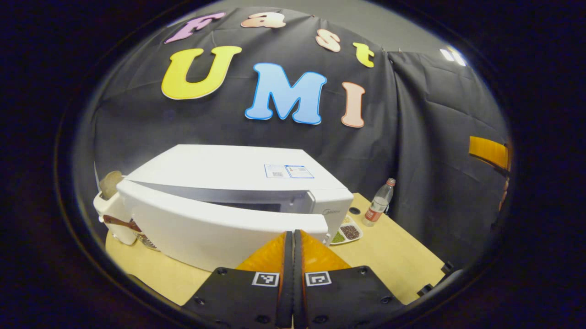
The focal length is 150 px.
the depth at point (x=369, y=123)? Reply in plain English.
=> Point (x=369, y=123) is at a depth of 82.1 cm.
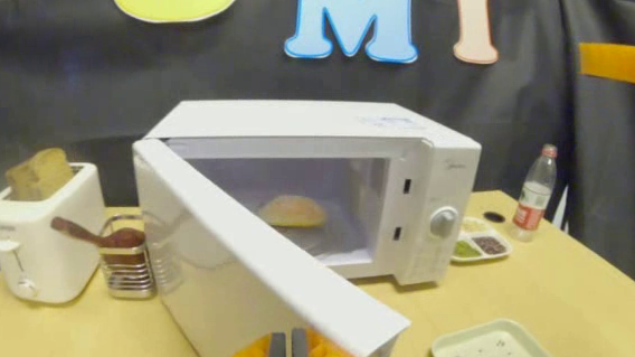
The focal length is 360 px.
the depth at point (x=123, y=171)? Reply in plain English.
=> Point (x=123, y=171) is at a depth of 72.5 cm.
